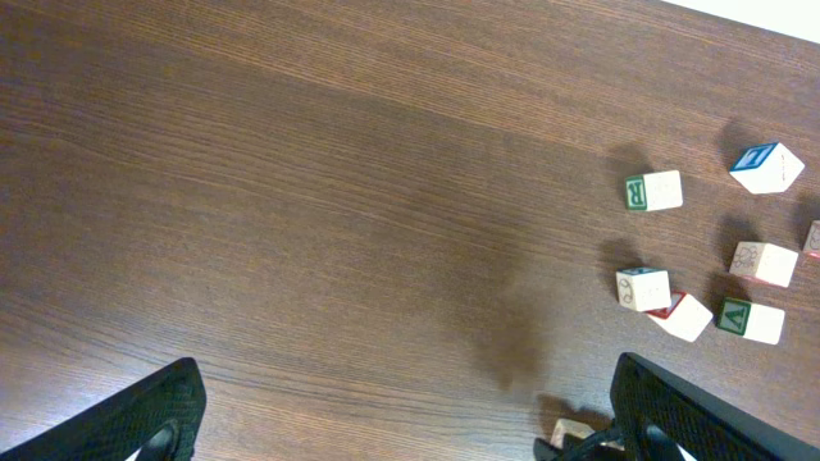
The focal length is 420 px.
- Does a rightward nudge carry the bottom block at column 752, row 320 toward the centre or away from the centre of the image?
- away from the centre
- If I draw an arrow from the gripper to the bottom block at column 752, row 320, does it point left or right?
- right
- Coming at the top block at column 766, row 168 from the side opposite the gripper: is that from the left or right in the image?
- right
